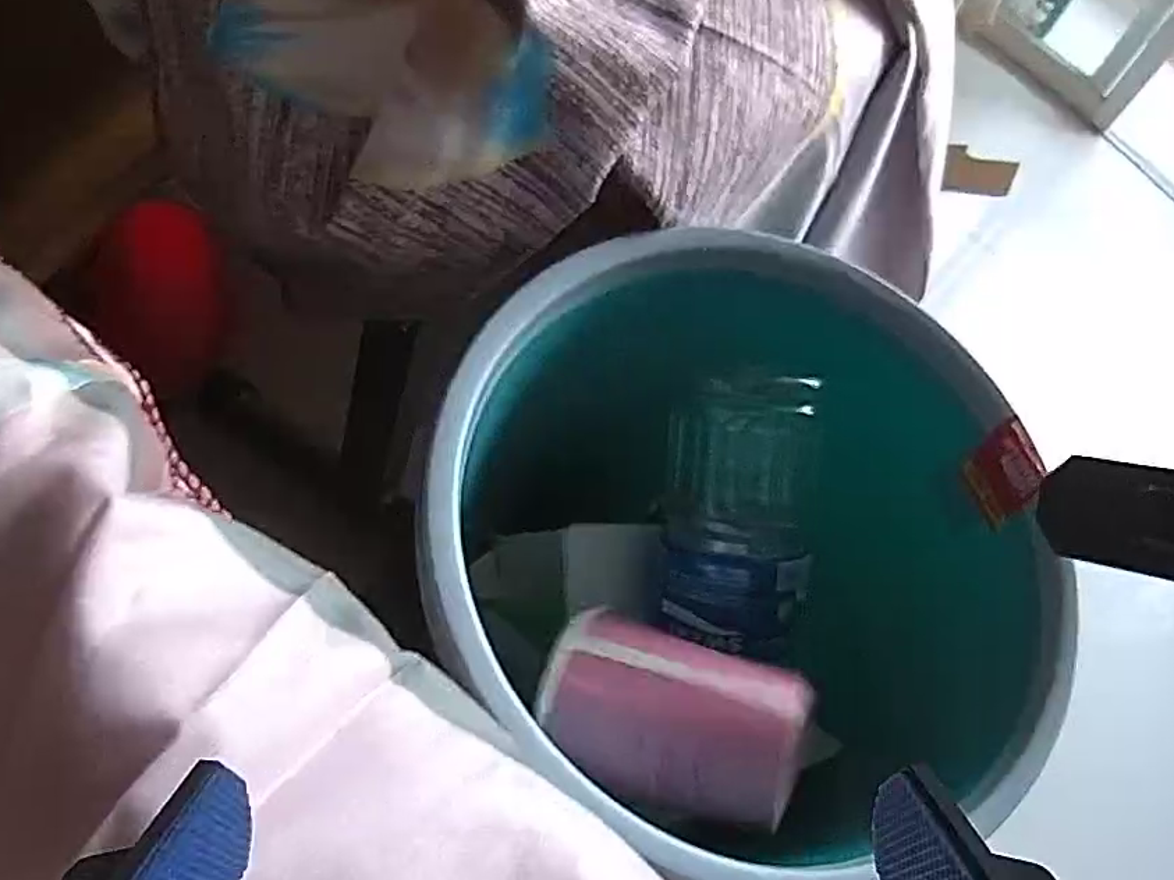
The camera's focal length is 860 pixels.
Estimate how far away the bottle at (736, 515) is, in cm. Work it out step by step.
True span ≈ 5.6 cm
Endpoints: (664, 511), (804, 519)
Apparent span = √((804 - 664)² + (519 - 511)²) = 140 px
Distance = focal length · true span / apparent span = 860 · 5.6 / 140 = 34.4 cm
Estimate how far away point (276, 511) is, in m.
0.670
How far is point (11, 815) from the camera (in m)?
0.122
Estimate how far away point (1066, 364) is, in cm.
96.9
